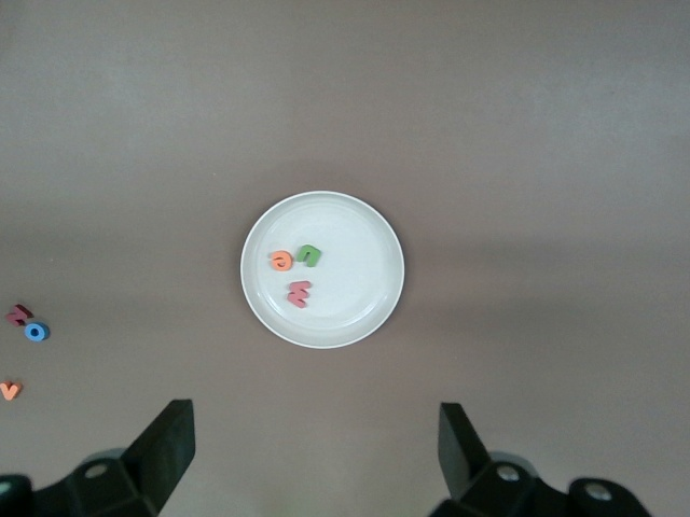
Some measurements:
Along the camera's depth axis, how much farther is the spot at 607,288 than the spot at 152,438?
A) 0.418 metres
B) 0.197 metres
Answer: A)
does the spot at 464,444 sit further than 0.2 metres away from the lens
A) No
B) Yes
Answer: A)
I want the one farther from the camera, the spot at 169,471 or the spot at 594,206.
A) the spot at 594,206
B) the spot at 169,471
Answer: A)
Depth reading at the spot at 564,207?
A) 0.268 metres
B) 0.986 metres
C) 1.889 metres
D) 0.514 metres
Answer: D)
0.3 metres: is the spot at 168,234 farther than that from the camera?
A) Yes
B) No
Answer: A)
